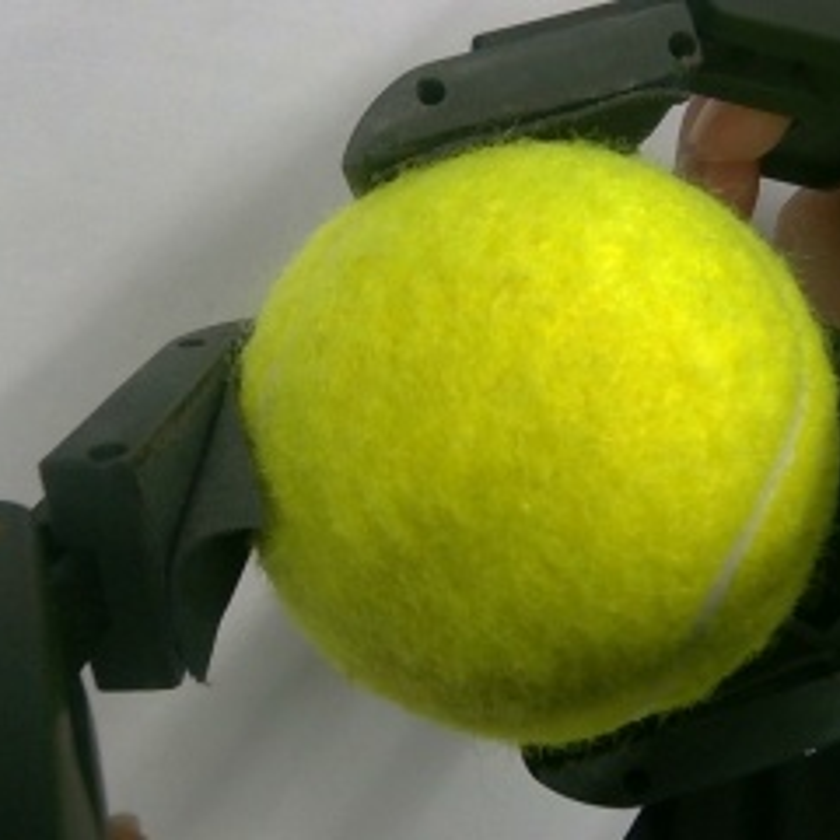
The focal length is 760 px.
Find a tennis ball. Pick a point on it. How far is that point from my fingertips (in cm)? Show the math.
Where the fingertips would meet: pixel (520, 387), depth ≈ 10.8 cm
Tennis ball: pixel (540, 383), depth ≈ 7.5 cm
Ahead = object depth - fingertip depth = 7.5 - 10.8 = -3.3 cm
Right of the fingertips ≈ 0.1 cm
Down from the fingertips ≈ 0.1 cm
Total distance = √(ahead² + right² + down²) = √((-3.3)² + 0.1² + 0.1²) = 3.3 cm
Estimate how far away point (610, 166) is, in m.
0.088
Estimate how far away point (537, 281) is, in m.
0.078
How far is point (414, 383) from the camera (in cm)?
7.8
